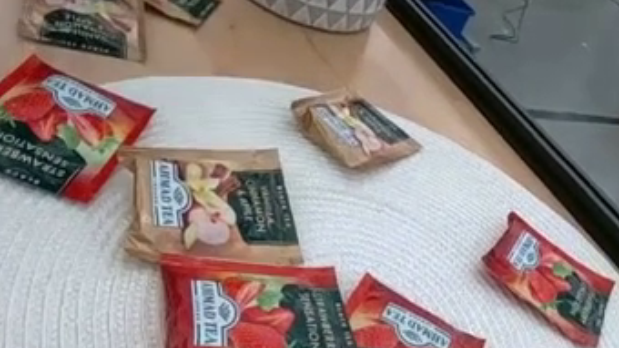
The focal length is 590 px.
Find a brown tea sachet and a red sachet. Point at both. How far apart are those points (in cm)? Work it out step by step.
Brown tea sachet: pixel (81, 4), depth ≈ 34.9 cm
Red sachet: pixel (550, 279), depth ≈ 33.1 cm
Gap across the image ≈ 31.9 cm
Depth gap = 34.9 - 33.1 = 1.8 cm
Total distance = √(gap across the image² + depth gap²) = √(31.9² + 1.8²) = 32.0 cm
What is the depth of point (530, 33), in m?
3.424
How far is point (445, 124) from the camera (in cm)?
42.1
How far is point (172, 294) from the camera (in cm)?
22.7
